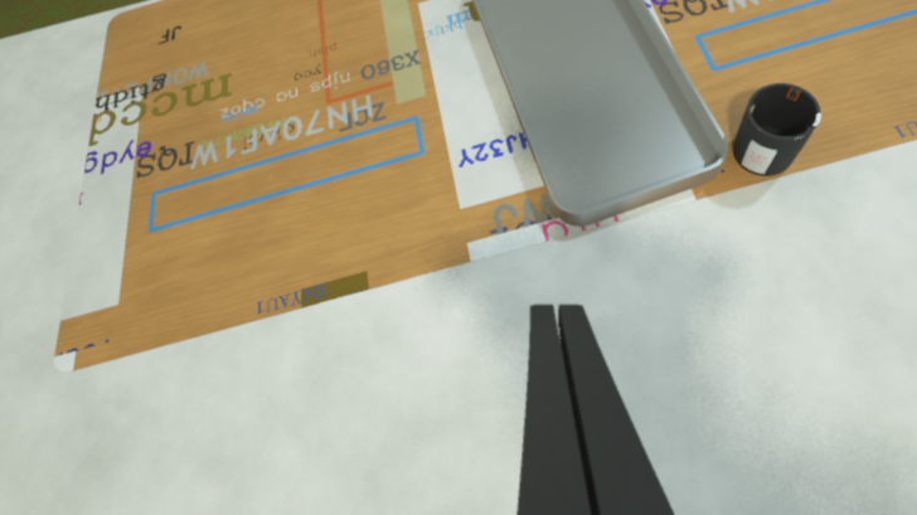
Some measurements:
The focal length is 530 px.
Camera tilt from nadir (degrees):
25
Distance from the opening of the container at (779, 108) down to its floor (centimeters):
3.7
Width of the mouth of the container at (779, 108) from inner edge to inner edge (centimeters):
3.2
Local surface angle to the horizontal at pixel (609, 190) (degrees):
0
